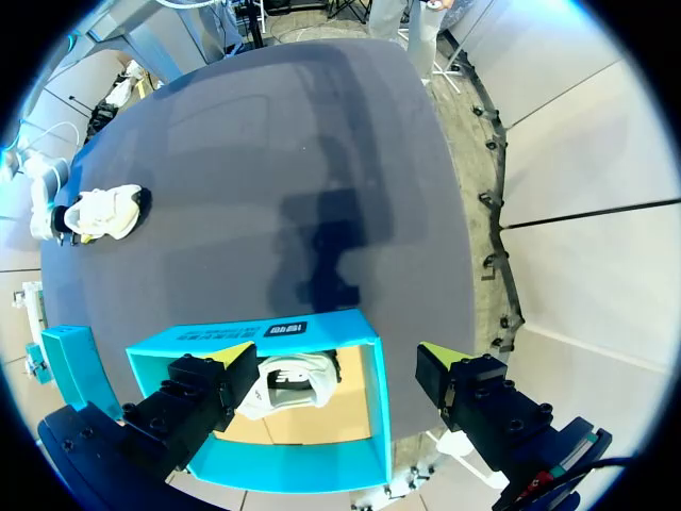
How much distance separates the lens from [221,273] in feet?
1.16

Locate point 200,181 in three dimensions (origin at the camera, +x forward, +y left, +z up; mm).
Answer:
(348, 261, 150)

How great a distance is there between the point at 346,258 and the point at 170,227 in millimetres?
344

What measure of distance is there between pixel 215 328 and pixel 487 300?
148.5cm

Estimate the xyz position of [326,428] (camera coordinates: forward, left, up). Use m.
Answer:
(0.357, 0.025, -0.334)

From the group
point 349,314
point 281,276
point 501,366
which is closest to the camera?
point 501,366

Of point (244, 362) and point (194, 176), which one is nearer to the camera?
point (244, 362)

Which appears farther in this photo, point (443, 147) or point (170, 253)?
point (443, 147)

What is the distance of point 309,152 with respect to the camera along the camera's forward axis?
0.36m

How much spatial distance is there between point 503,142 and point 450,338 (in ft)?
5.15

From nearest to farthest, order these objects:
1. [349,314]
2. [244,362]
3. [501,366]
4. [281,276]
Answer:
[501,366] → [244,362] → [349,314] → [281,276]

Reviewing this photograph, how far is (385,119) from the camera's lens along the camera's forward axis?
0.37 meters

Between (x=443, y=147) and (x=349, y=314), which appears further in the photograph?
(x=443, y=147)

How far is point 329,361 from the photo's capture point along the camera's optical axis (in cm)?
29.3

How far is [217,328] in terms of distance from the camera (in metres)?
0.32

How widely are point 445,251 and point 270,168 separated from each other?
345 millimetres

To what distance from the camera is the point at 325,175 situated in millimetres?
364

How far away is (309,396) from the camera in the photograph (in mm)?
276

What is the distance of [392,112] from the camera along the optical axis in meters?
0.37

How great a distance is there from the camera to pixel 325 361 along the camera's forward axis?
287mm

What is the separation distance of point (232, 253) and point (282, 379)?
22.2cm

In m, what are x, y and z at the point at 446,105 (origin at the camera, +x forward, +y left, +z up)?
(1.189, -0.769, 1.107)

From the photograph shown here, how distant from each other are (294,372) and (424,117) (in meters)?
0.53
